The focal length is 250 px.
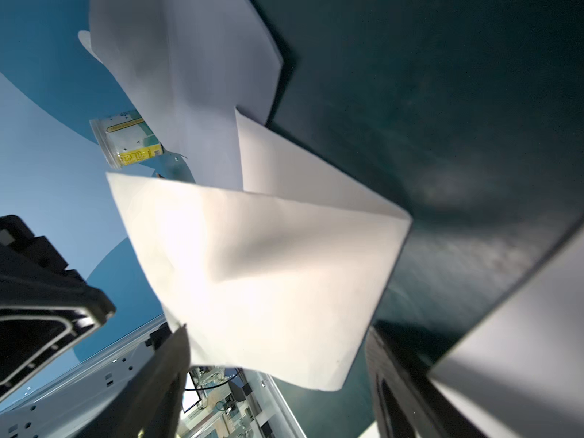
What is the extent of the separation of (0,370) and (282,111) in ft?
0.533

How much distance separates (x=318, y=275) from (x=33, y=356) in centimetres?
13.1

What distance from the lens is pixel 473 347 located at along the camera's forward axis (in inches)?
2.60

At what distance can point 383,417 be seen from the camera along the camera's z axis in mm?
91

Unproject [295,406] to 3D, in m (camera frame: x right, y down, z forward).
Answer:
(0.003, 0.207, 0.306)

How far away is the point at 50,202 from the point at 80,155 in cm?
11.6

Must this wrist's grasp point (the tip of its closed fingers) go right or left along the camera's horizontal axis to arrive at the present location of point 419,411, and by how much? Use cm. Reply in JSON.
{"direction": "right", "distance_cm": 3.9}

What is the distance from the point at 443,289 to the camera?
67mm

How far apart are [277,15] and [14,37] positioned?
596 millimetres

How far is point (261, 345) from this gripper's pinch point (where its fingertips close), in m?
0.051

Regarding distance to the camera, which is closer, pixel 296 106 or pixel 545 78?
pixel 545 78

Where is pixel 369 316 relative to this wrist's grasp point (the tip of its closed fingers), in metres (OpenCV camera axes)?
(0.036, -0.012, -0.001)

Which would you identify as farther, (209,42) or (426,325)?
(209,42)

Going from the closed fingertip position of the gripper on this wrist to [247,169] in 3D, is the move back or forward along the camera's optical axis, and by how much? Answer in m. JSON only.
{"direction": "forward", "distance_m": 0.037}

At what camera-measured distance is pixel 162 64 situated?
0.170m

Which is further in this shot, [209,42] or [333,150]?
[209,42]

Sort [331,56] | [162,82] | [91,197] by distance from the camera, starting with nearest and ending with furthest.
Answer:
[331,56]
[162,82]
[91,197]

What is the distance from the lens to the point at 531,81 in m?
0.038

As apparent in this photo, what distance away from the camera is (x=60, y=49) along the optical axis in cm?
40.0

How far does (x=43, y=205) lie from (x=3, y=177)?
7.7 centimetres

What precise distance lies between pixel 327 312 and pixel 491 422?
0.172 feet

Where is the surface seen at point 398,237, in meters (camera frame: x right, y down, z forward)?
(0.029, 0.005, 0.071)

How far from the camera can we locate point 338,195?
3.27 inches

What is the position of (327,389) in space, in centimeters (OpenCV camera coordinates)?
(1.9, 8.9, 14.5)

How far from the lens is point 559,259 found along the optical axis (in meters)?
0.045

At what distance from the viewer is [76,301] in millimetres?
95

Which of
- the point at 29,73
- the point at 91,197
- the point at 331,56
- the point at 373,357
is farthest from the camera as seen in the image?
the point at 91,197
